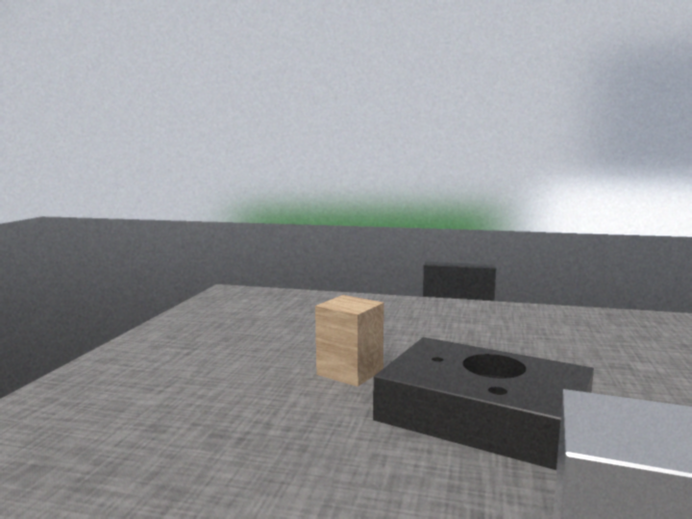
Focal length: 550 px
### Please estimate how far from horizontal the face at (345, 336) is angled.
90°

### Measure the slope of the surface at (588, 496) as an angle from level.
90°

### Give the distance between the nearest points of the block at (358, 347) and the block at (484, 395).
0.02 m

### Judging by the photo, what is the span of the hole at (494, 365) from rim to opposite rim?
0.03 m

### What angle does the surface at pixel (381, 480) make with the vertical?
90°

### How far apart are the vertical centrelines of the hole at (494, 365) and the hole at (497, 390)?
0.03 m

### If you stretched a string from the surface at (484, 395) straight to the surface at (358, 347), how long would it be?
0.08 m

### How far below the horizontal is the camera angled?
12°

